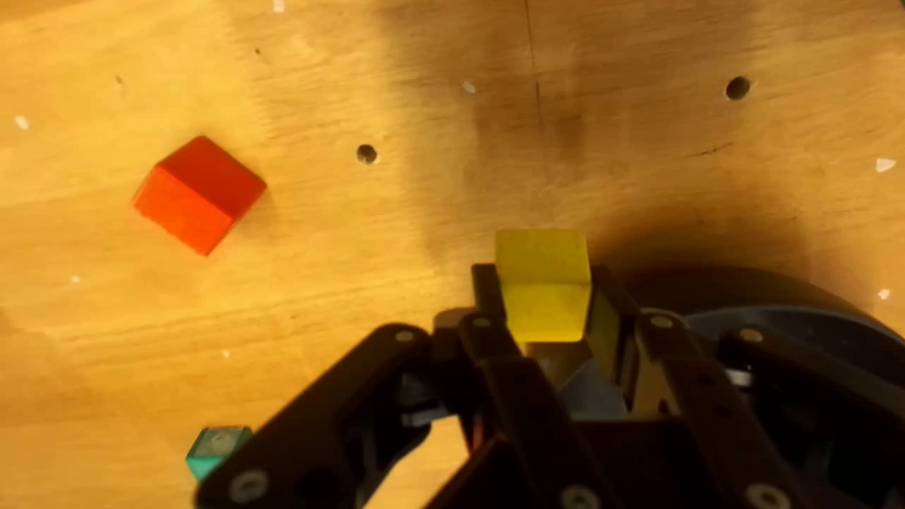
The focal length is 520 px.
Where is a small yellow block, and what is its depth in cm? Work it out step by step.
Position in the image: (541, 256)
Edges: (541, 229), (545, 342)
Size in pixels = √((545 − 541)² + (342 − 229)²) = 113 px
Real size ≈ 3.7 cm
Distance from the camera = focal length × real size ÷ size in pixels = 520 × 3.7 ÷ 113 = 17.0 cm
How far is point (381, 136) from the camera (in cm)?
23.3
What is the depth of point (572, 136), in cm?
22.7
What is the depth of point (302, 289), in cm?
28.1
